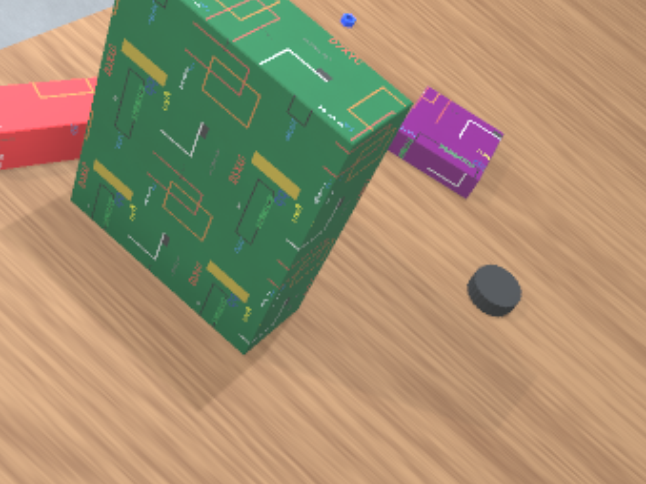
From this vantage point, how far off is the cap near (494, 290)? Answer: ~75.6 cm
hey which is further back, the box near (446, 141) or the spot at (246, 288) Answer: The box near (446, 141)
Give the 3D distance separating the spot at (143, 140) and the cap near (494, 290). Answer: ~31.1 cm
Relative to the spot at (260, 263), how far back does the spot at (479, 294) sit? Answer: ~15.7 cm
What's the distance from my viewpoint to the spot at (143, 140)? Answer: ~60.3 cm
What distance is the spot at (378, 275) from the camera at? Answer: ~74.3 cm
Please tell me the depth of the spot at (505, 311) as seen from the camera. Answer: ~75.5 cm
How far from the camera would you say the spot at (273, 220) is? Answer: ~56.7 cm
